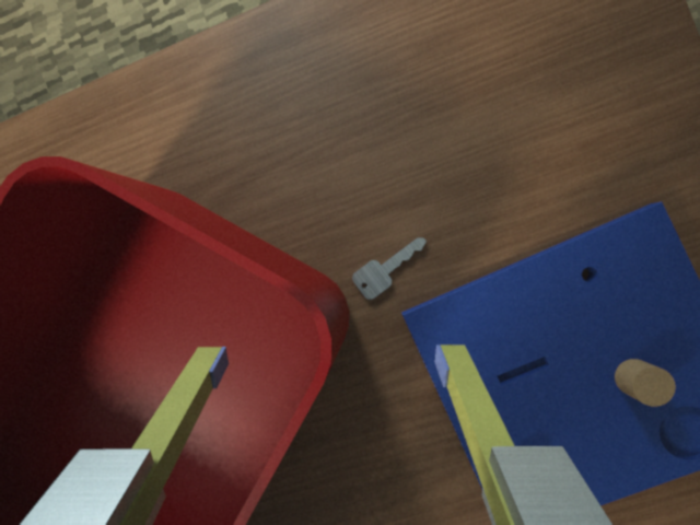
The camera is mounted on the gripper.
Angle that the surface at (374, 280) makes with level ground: 0 deg
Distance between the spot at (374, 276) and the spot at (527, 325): 4 in
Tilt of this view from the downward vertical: 6 deg
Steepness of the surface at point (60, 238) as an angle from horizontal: 90 deg
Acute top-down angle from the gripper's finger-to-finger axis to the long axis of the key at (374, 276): 37 deg
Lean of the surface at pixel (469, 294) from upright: 90 deg
